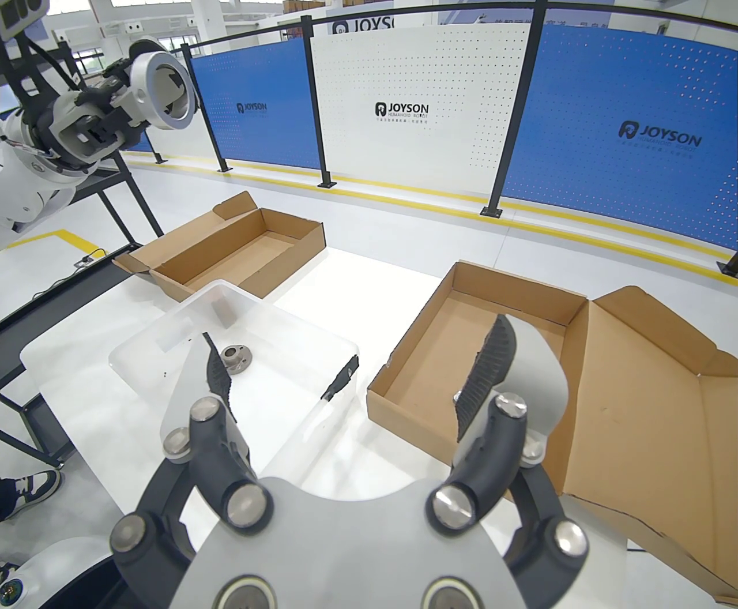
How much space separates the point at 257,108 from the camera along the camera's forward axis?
86.82 inches

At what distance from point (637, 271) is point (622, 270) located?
0.306 feet

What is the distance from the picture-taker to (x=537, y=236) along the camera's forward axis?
1689 millimetres

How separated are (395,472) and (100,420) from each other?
1.388ft

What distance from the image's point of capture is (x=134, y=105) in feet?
0.653

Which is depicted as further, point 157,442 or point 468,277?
point 468,277

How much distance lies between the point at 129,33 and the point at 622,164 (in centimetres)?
514.9

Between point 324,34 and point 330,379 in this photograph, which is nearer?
point 330,379

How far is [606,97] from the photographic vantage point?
4.045 feet

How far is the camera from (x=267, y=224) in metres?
0.761

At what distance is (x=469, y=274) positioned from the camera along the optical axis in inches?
19.53

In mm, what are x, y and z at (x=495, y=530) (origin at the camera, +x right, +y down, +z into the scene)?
(145, 233, 277)

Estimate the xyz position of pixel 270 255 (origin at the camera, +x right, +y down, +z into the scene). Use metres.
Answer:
(-0.212, -0.119, 0.679)

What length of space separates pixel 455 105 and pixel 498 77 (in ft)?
0.893

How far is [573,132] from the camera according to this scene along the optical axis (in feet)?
4.612

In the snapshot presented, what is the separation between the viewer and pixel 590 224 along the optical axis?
168.8 cm

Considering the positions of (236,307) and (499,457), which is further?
(236,307)
